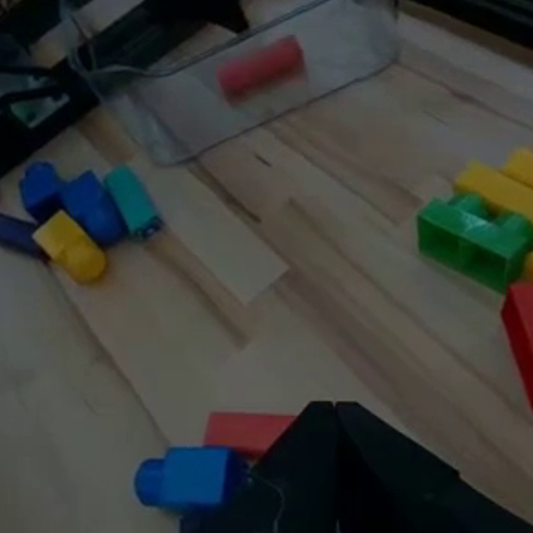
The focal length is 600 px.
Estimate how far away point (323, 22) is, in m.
0.512
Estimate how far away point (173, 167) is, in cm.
50.3
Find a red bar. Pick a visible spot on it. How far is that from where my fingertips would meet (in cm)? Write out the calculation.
Where the fingertips would meet: pixel (338, 426), depth ≈ 10.9 cm
Red bar: pixel (261, 68), depth ≈ 50.0 cm
Ahead = object depth - fingertip depth = 50.0 - 10.9 = 39.1 cm
Right of the fingertips ≈ -2.7 cm
Down from the fingertips ≈ -23.4 cm
Total distance = √(ahead² + right² + down²) = √(39.1² + (-2.7)² + (-23.4)²) = 45.6 cm
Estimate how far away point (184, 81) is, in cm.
55.3
